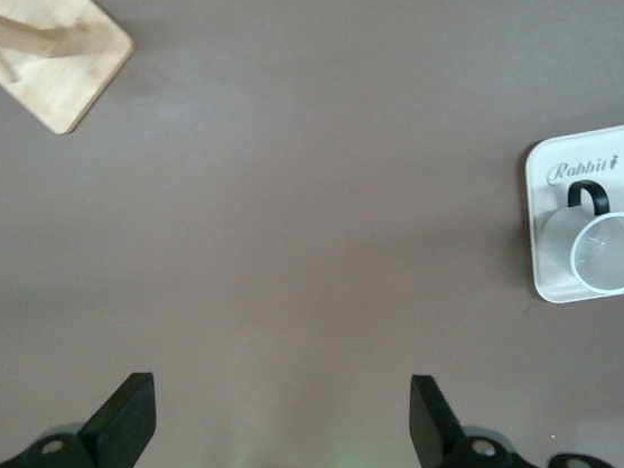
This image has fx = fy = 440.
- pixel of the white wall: no white wall in this image
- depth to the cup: 21.4 inches
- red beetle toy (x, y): not found
